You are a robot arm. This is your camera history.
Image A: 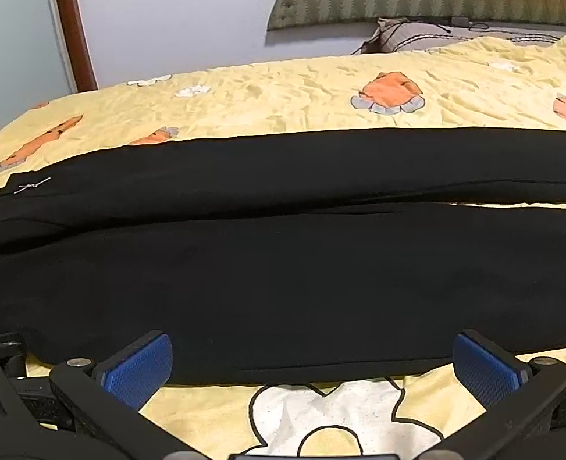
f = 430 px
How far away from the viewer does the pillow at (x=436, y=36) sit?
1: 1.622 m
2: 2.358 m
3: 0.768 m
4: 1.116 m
4
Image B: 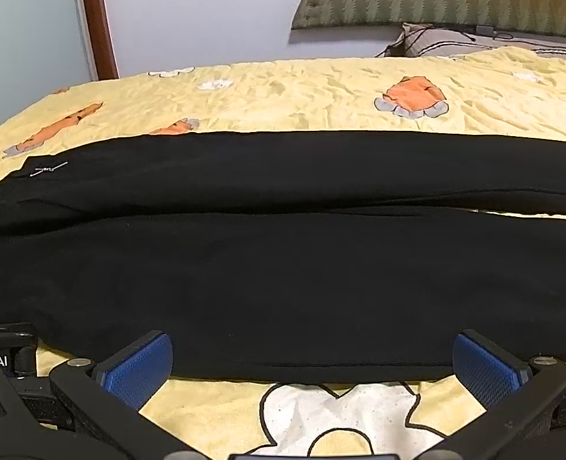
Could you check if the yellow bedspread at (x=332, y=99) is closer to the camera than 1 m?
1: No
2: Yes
2
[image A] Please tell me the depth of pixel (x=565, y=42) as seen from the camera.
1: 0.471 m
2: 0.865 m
2
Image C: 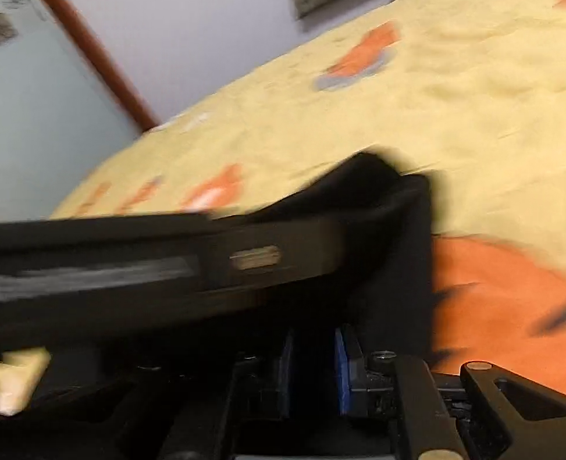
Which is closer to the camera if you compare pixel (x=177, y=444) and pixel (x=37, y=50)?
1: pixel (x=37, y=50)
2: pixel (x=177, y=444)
2
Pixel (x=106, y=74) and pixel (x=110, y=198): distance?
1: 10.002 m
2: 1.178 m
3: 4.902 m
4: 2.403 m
2
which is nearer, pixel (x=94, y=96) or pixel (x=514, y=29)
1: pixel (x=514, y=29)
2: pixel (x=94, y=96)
1
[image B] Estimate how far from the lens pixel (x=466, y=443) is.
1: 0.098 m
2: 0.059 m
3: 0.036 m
2
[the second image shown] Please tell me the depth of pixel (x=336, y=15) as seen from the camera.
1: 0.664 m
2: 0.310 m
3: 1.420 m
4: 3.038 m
3
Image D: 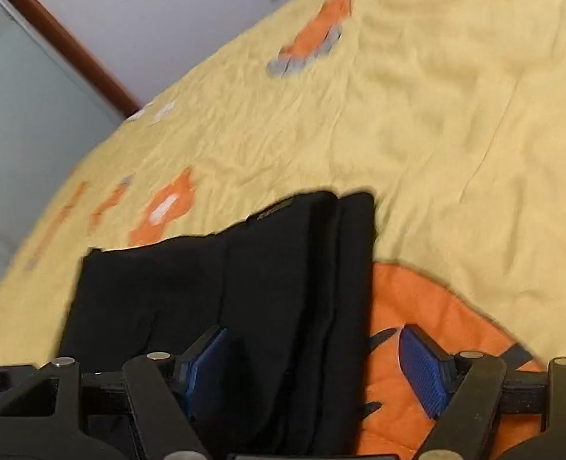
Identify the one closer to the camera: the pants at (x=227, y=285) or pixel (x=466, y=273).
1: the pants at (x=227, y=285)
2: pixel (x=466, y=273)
2
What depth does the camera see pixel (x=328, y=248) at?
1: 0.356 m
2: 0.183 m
2
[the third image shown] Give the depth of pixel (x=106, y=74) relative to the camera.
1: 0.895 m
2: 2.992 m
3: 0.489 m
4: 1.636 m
4
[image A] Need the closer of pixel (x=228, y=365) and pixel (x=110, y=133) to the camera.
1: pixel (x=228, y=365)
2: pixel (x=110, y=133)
1
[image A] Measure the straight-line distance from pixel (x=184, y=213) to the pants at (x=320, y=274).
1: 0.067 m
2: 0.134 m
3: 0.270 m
2
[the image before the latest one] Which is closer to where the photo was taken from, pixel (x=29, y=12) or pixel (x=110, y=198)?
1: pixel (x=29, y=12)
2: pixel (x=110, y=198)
2
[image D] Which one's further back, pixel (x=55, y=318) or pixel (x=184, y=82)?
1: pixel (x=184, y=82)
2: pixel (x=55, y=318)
1
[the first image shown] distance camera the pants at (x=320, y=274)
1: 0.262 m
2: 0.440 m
1
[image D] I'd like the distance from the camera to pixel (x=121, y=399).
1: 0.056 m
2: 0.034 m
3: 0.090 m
3
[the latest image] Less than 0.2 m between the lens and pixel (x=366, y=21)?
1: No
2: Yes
1
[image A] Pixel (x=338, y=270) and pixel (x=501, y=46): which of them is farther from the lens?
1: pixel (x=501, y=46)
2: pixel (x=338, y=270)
1
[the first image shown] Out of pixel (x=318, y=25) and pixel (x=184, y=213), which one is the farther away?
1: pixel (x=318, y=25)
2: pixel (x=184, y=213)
1
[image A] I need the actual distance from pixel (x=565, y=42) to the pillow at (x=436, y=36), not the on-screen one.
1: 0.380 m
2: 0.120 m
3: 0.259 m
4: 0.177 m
1
